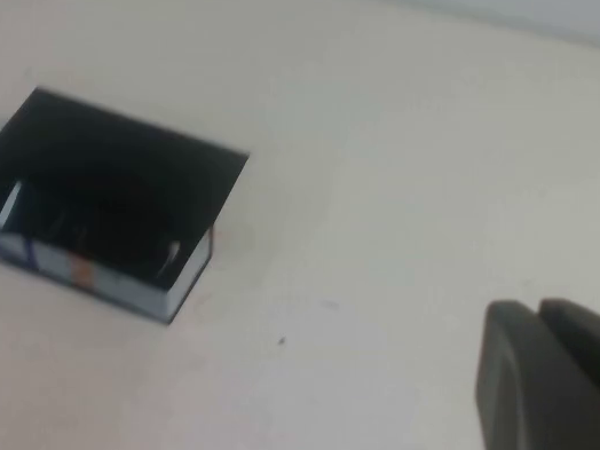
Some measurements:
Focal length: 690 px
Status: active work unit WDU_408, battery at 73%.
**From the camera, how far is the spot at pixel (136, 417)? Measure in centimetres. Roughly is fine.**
40 cm from the camera.

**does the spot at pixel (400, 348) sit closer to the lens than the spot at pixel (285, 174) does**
yes

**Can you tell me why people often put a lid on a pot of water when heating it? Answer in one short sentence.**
A lid traps heat so the water boils faster.

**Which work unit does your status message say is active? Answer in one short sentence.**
The active work unit is WDU_408.

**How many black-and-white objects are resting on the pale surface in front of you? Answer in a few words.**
Just one

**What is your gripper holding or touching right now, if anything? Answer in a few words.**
Nothing at all

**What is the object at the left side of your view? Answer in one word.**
Box

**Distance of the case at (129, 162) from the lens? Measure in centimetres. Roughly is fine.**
Close to 49 cm.

